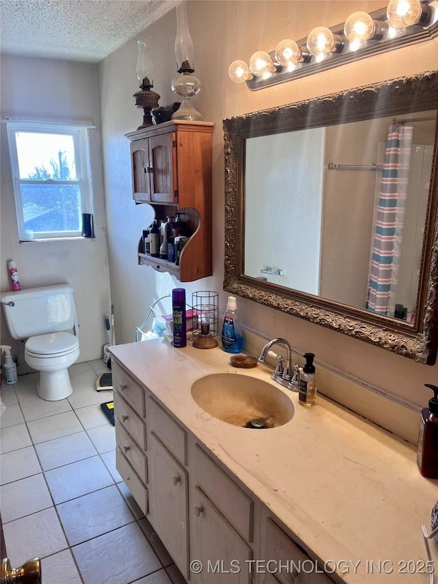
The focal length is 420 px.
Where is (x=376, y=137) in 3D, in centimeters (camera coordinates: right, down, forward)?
(46, -45, 122)

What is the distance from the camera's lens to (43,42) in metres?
2.76

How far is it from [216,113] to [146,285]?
139 cm

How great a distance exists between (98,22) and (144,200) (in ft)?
3.59

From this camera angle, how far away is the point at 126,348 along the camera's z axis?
198 cm

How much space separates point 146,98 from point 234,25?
63 centimetres

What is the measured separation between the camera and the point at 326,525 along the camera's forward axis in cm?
94

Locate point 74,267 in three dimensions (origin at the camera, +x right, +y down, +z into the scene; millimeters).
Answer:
(-1232, -210, 3551)

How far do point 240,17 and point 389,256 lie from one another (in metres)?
1.20

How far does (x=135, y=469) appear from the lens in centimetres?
192

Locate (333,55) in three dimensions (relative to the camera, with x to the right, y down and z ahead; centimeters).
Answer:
(36, -74, 130)

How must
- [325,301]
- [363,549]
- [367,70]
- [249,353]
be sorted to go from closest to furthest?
[363,549] → [367,70] → [325,301] → [249,353]

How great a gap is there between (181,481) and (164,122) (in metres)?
1.53

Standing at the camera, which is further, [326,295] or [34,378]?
[34,378]

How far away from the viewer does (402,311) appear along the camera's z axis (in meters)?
1.21

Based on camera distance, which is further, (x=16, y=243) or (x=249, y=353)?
(x=16, y=243)

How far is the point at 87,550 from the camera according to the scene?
185cm

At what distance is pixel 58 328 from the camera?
3.37m

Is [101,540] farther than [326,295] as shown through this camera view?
Yes

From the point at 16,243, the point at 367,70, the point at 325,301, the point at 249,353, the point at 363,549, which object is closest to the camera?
the point at 363,549

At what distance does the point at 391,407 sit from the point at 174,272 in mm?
1178

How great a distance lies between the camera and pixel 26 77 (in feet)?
10.1

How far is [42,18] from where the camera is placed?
2.33 metres
